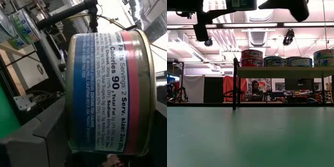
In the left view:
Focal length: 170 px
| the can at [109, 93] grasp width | 1.7 inches |
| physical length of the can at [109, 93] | 2.6 inches |
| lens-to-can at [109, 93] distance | 3.2 inches |
